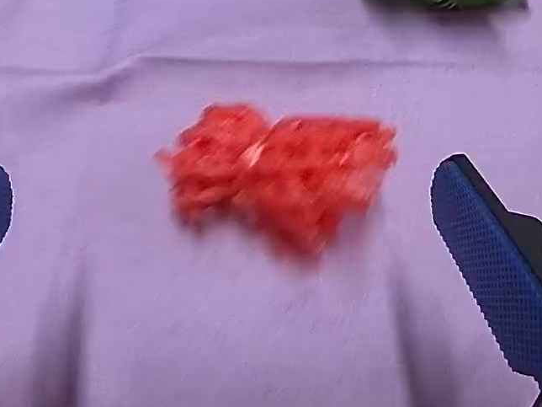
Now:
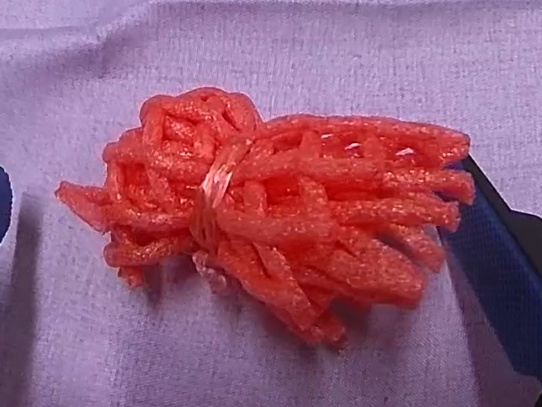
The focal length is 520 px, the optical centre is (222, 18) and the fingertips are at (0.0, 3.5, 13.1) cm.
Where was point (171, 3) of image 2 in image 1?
[151, 57]
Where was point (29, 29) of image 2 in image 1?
[50, 69]
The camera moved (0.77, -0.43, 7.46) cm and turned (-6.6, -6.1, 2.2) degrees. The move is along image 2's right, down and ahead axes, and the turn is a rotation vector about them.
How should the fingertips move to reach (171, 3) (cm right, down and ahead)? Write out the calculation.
Match in image 1: (151, 57)
Lens distortion: small
Corrected for the turn = (151, 57) rotated by (6.6, 6.1, -2.2) degrees = (207, -1)
Disparity in x = 207 − 171 = 36 px
Pixels from centre = 207 − 222 = -15 px
Depth = (focal length × move right − pixels from centre × move ahead) ÷ disparity = (520 × 0.77 − (-15) × 7.46) ÷ 36 = (400.4 − (-111.9)) ÷ 36 = 512.3 ÷ 36 = 14.2 cm
Right of the camera = (x − centre x) × depth ÷ focal length = (171 − 222) × 14.2 ÷ 520 = -1.4 cm
Down from the camera = (y − centre y) × depth ÷ focal length = (3 − 18) × 14.2 ÷ 520 = -0.4 cm
From the fingertips = (right, down, depth) − fingertips = (-1.4, -0.4, 14.2) − (0.0, 3.5, 13.1) = (-1.4, -3.9, 1.1) cm
If I closed now, would that point be between the fingertips? no
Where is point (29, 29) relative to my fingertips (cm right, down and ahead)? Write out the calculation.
Match in image 1: (50, 69)
Lens distortion: small
Corrected for the turn = (50, 69) rotated by (6.6, 6.1, -2.2) degrees = (111, 14)
Disparity in x = 111 − 29 = 82 px
Pixels from centre = 111 − 222 = -111 px
Depth = (focal length × move right − pixels from centre × move ahead) ÷ disparity = (520 × 0.77 − (-111) × 7.46) ÷ 82 = (400.4 − (-828.06)) ÷ 82 = 1228.46 ÷ 82 = 15.0 cm
Right of the camera ≈ -5.9 cm
Down from the camera ≈ 0.4 cm
From the fingertips = (right, down, depth) − fingertips = (-5.9, 0.4, 15.0) − (0.0, 3.5, 13.1) = (-5.9, -3.1, 1.9) cm
If I closed now, would that point be between the fingertips? no
